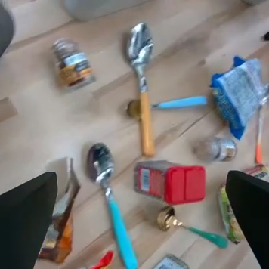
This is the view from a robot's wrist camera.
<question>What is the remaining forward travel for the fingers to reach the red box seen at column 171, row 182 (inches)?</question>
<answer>6.5</answer>
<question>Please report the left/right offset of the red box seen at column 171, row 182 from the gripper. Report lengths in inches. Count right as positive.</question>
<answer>2.0</answer>
